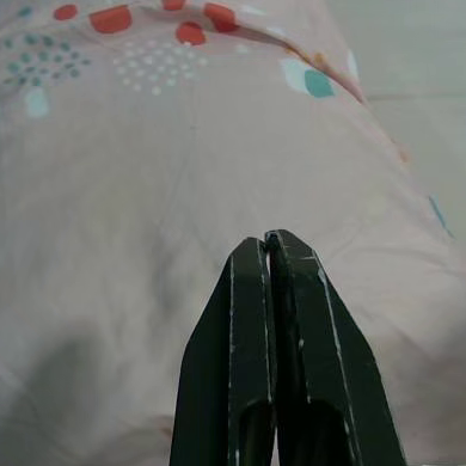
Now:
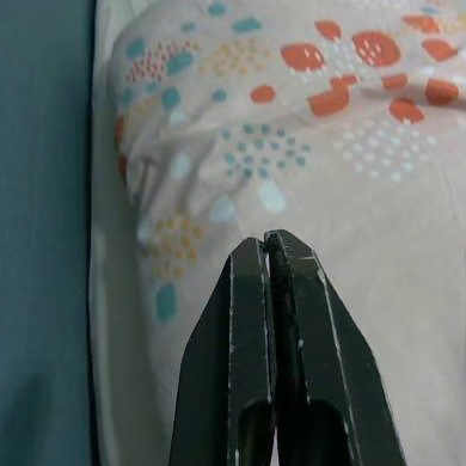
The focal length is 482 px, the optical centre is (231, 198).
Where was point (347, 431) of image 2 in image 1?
on the gripper
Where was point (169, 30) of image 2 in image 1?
out of view
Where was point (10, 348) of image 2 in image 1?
out of view
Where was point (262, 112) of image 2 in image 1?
[56, 28]
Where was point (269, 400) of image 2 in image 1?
on the gripper
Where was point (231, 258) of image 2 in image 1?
on the gripper
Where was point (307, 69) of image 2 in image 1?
out of view
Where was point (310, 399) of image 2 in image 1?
on the gripper
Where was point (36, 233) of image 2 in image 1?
out of view
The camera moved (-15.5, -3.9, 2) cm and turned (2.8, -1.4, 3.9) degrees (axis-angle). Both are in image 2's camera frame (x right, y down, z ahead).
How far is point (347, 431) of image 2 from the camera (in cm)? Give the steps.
In image 1: it moves with the camera, so can't triangulate
Estimated depth ≈ 6.0 cm
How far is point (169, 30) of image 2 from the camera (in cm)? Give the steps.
In image 1: out of view, so can't triangulate
Estimated depth ≈ 45.2 cm
